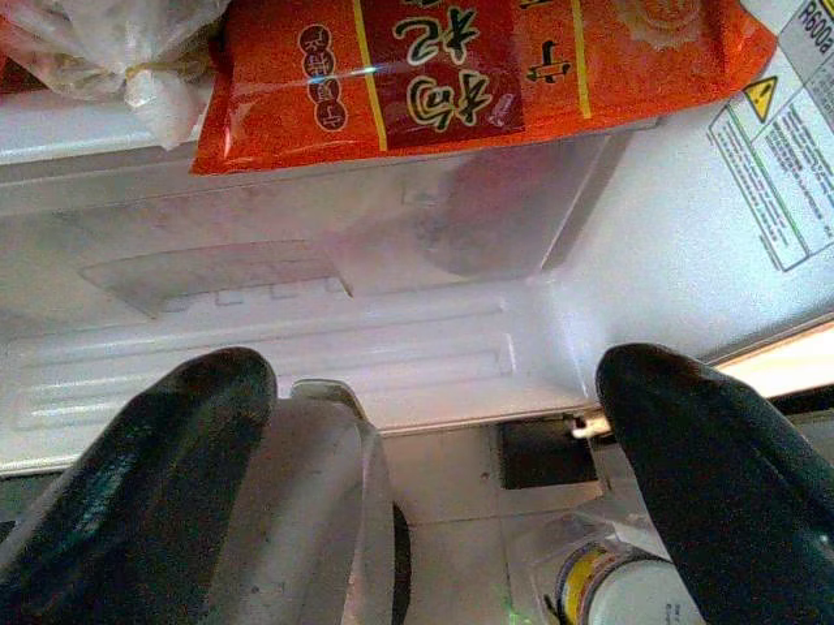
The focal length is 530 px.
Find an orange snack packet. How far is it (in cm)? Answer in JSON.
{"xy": [430, 65], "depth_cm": 18.6}
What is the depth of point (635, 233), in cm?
31.5
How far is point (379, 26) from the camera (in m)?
0.18
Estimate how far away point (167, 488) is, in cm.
6.3
